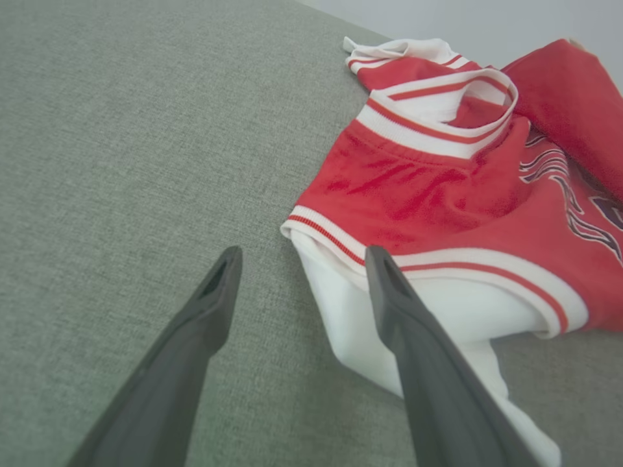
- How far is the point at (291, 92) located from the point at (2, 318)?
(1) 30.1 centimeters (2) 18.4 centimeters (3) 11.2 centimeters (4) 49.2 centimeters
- (2) 18.4 centimeters
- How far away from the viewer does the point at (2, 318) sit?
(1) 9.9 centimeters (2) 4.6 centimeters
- (1) 9.9 centimeters
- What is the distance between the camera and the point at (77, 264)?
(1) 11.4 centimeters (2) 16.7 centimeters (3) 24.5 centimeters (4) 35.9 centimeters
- (1) 11.4 centimeters
